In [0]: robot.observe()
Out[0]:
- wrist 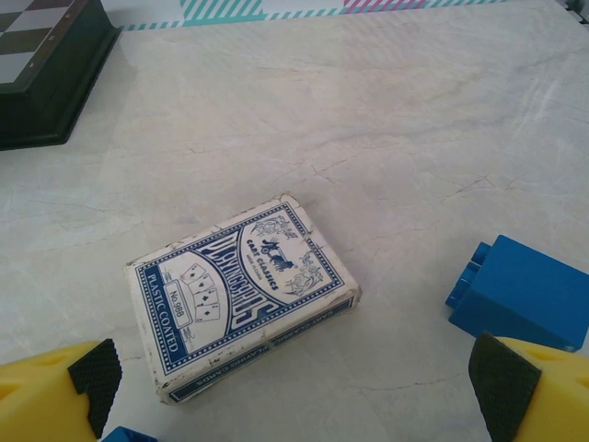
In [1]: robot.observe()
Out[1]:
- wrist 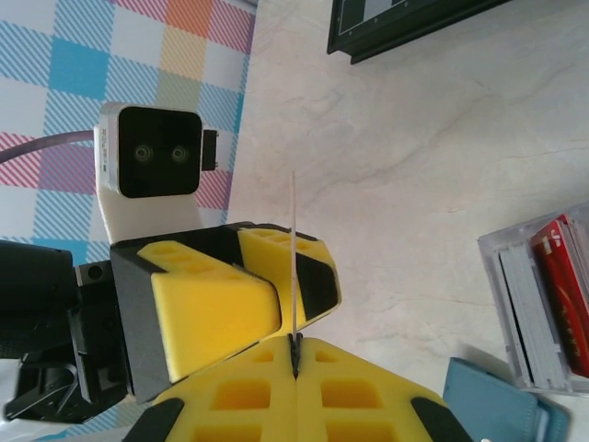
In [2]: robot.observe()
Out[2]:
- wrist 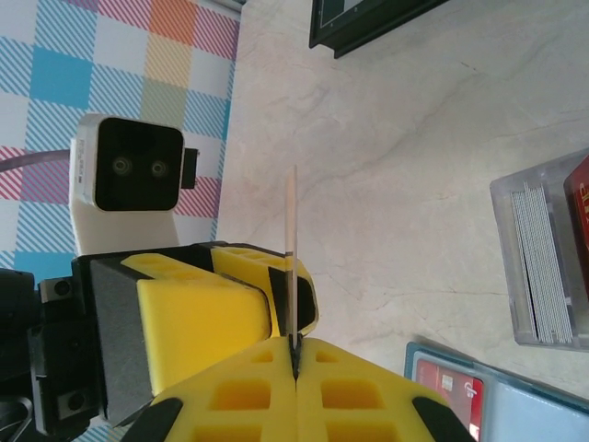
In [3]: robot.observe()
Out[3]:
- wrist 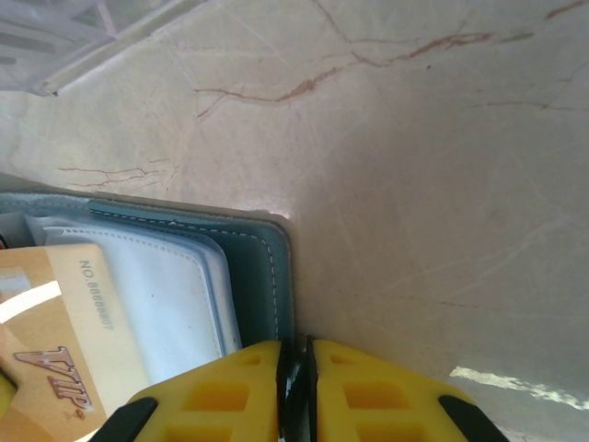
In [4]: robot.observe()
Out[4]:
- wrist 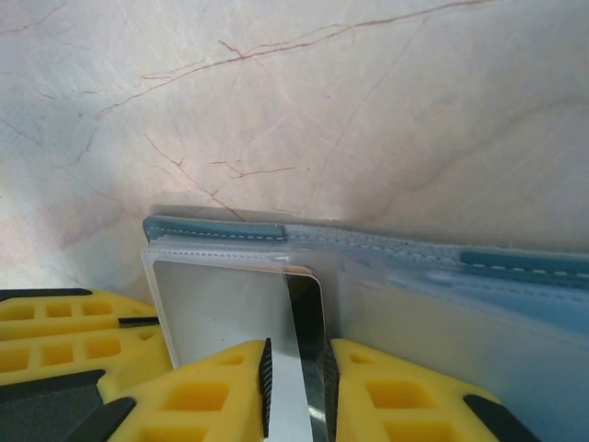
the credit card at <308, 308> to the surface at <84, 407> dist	6.8 centimeters
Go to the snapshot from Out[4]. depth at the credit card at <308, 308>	9.2 centimeters
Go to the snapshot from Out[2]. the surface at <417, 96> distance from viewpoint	34.5 centimeters
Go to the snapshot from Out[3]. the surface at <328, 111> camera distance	6.5 centimeters
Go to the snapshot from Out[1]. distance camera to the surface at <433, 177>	35.0 centimeters
